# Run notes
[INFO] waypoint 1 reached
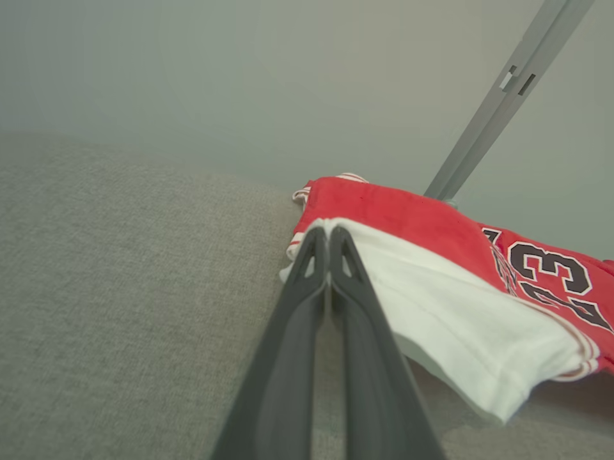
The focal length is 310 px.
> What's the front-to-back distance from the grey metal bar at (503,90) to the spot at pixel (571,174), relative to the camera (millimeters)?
82 millimetres.
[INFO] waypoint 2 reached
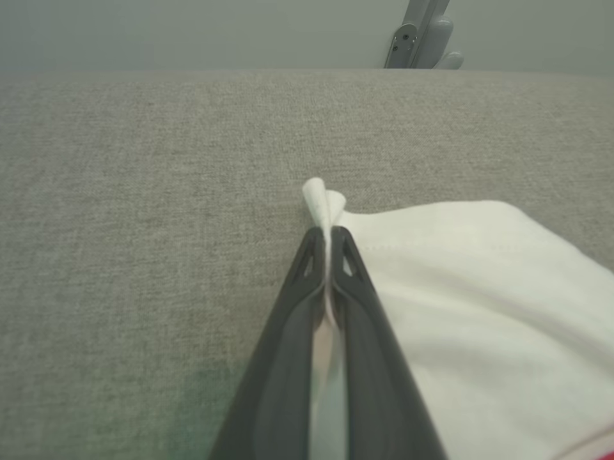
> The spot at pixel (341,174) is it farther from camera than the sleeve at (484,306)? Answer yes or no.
Yes.
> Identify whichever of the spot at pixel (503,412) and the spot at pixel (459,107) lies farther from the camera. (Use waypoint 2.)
The spot at pixel (459,107).
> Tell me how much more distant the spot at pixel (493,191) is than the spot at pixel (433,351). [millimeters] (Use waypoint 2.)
37 millimetres.
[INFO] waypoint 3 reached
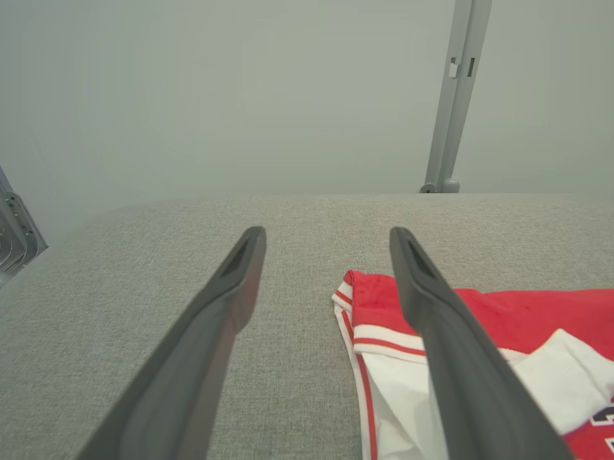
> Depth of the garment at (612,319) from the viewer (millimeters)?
196 millimetres.
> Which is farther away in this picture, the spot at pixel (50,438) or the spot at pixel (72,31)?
The spot at pixel (72,31).
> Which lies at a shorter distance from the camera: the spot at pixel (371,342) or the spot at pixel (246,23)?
The spot at pixel (371,342).
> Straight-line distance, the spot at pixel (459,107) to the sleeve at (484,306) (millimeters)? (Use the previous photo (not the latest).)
113 millimetres.
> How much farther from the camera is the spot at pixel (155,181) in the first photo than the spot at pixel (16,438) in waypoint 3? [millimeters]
81 millimetres.
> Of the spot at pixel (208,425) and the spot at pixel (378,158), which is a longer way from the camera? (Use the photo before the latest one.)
The spot at pixel (378,158).
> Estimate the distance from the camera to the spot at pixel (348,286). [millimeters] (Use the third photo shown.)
245 millimetres.
